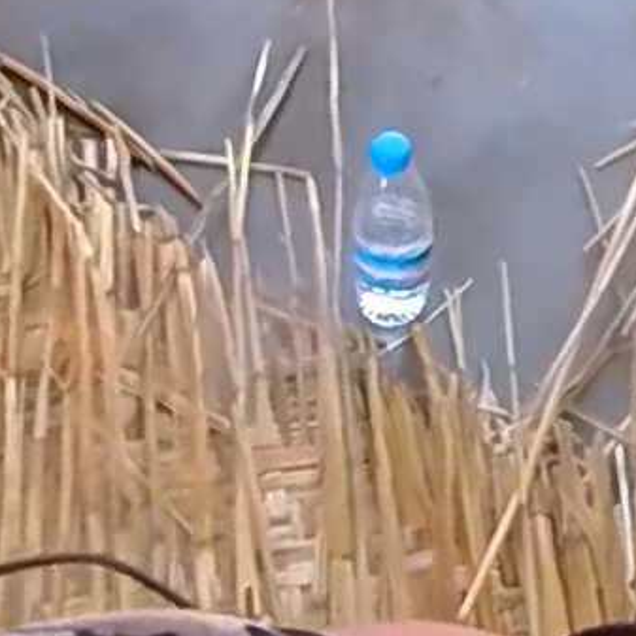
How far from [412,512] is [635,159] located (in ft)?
1.49

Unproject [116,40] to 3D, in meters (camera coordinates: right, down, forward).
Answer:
(-0.223, -0.307, 1.267)

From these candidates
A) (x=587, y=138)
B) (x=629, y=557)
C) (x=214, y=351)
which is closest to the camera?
(x=629, y=557)

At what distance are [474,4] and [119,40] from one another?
403 mm

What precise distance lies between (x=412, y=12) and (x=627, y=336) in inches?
19.16

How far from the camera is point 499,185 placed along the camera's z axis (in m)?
1.12

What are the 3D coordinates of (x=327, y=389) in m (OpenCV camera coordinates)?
(0.008, 0.063, 0.985)

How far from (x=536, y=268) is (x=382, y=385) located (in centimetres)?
20.7

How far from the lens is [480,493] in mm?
913

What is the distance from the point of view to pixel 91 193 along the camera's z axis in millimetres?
1135

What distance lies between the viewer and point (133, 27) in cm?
127.3

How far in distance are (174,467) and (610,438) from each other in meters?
0.37

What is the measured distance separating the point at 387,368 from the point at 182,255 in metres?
0.22

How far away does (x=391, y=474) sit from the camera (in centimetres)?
93.5

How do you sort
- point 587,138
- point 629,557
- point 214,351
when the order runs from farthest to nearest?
point 587,138, point 214,351, point 629,557

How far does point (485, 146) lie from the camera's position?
115.6 centimetres

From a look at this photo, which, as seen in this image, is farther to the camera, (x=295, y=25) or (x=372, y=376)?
(x=295, y=25)

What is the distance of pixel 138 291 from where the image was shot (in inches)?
40.78

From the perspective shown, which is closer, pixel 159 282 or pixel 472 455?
pixel 472 455

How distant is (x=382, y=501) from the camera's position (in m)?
0.92

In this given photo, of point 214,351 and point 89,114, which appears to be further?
point 89,114

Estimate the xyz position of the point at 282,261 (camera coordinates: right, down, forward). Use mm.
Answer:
(-35, -56, 1126)

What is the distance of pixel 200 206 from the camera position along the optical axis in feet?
3.60
